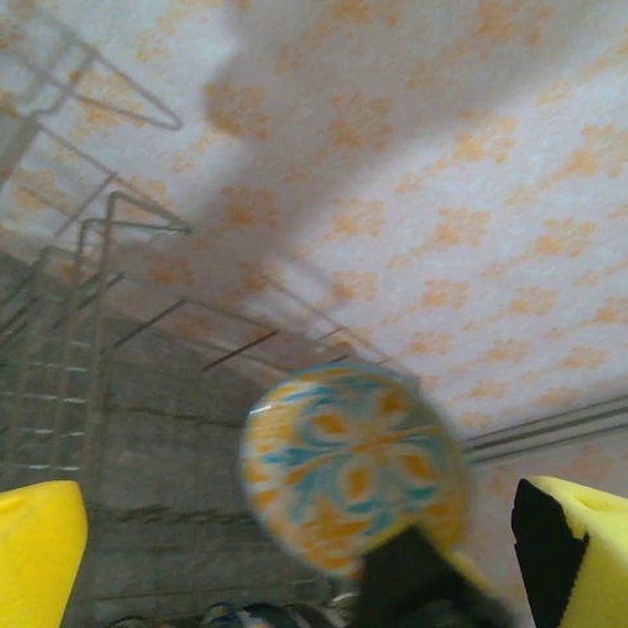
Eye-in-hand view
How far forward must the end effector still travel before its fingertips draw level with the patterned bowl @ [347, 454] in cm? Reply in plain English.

The fingertips would draw level with the patterned bowl @ [347, 454] after a forward move of 16.8 cm.

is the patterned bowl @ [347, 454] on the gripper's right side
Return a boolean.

true

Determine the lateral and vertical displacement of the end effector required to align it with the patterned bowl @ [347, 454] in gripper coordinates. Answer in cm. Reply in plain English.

The alignment correction needed for the patterned bowl @ [347, 454] in the end effector's frame is 3.0 cm to the right and 13.3 cm down.

